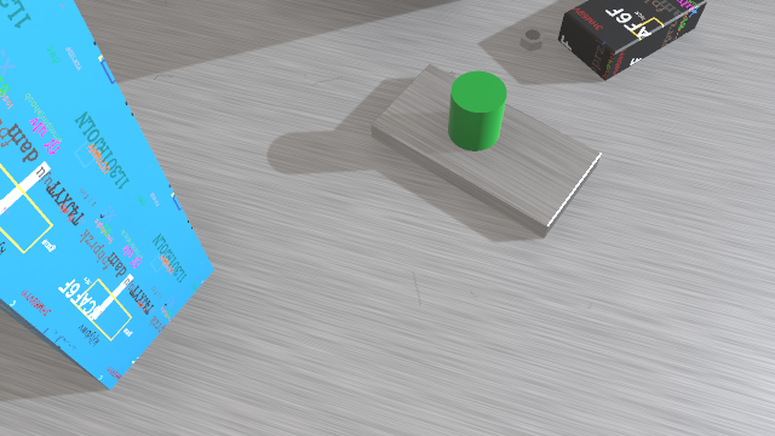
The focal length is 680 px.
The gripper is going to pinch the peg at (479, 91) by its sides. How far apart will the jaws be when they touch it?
21 mm
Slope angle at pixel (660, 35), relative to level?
89 degrees
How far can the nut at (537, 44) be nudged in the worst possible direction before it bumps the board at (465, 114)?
39 mm
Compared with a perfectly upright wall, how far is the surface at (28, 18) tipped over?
0 degrees
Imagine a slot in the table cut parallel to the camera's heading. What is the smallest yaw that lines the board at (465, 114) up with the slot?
51 degrees
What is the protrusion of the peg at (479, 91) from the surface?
23 mm
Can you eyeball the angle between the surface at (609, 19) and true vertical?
90 degrees
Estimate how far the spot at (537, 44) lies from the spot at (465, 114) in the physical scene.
76 mm
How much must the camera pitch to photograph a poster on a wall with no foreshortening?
58 degrees
